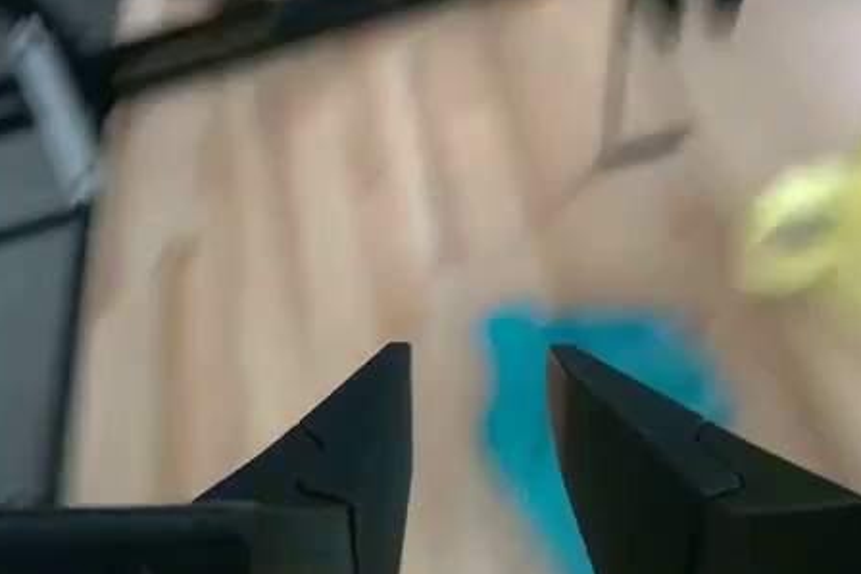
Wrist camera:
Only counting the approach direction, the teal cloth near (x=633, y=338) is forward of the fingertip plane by 0.22 m.
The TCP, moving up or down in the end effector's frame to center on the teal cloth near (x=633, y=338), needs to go 0.11 m down.
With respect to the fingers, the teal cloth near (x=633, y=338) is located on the right.
